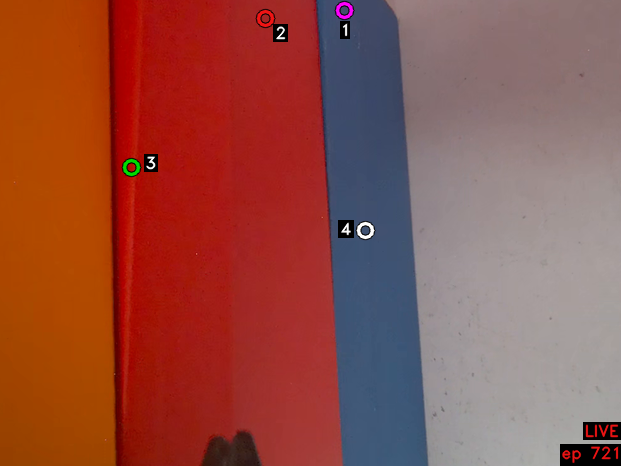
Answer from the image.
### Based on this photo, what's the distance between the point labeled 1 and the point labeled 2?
8.6 cm

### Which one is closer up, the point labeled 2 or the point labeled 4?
the point labeled 2

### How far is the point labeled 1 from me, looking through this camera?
25.8 cm

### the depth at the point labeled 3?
11.9 cm

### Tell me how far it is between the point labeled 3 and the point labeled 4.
15.6 cm

